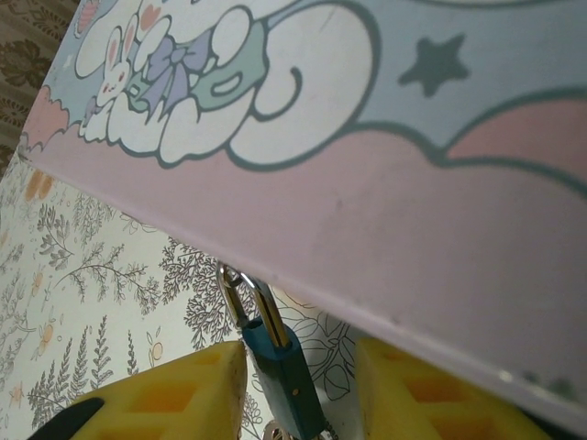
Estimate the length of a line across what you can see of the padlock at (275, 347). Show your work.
Real span ≈ 1.1 cm
Edge pixels: (253, 357), (297, 338)
Span in the image = sqrt((297 - 253)^2 + (357 - 338)^2) = 48 px
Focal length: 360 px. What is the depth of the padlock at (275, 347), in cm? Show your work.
Distance from the camera = focal length * real span / span in the image = 360 * 1.1 / 48 = 8.3 cm
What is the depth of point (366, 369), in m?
0.079
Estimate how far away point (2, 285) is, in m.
0.319
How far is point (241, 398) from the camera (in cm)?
8.7
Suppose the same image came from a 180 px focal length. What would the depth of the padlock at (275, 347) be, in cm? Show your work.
Distance from the camera = focal length * real span / span in the image = 180 * 1.1 / 48 = 4.1 cm
